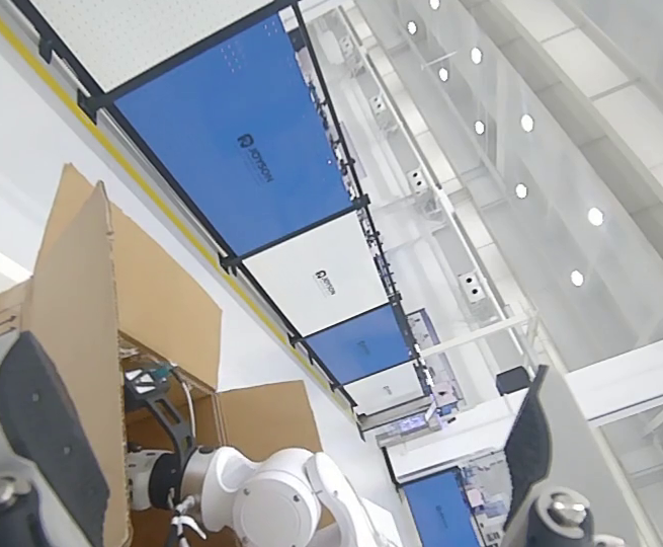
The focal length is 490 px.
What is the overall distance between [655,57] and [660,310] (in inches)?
115.62

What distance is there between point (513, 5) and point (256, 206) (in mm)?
5231

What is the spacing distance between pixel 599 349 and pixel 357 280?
179.47 inches

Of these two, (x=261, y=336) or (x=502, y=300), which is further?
(x=502, y=300)

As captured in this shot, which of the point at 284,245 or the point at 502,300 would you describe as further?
the point at 502,300

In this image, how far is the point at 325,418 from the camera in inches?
191.85

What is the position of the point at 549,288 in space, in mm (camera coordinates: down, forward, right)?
(242, 7444, 3208)

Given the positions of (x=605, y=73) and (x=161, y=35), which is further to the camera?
(x=605, y=73)

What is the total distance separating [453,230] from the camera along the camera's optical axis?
769.9 centimetres

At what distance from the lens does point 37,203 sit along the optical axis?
1.765 meters

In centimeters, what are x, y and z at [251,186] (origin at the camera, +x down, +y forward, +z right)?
(-54.0, 312.9, -50.5)

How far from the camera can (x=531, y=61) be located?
6.945 meters

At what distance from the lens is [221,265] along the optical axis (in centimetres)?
351.5

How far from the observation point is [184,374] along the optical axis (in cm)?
53.7

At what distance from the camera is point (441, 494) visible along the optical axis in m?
6.418

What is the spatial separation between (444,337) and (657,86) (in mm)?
3867

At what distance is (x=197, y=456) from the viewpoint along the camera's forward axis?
0.434 m

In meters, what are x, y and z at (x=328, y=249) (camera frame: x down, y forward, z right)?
(-0.173, 3.794, -0.023)

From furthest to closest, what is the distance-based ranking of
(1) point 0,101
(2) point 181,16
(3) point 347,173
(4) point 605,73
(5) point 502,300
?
(5) point 502,300, (4) point 605,73, (3) point 347,173, (2) point 181,16, (1) point 0,101

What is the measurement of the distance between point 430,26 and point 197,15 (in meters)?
6.862

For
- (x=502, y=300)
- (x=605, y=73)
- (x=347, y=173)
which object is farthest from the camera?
(x=502, y=300)

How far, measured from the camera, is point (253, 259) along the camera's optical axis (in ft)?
12.002

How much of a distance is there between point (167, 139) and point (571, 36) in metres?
5.669
